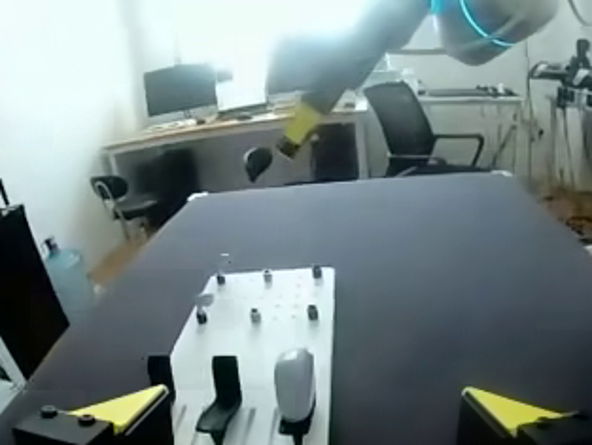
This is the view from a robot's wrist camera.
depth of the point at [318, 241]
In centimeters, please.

56.9 cm

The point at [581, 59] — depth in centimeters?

164.3 cm

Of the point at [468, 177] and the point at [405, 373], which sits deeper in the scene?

the point at [468, 177]

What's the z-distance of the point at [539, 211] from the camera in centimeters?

56.6 cm

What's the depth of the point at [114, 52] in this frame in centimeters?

263.1 cm

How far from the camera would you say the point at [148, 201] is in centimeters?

220.2 cm

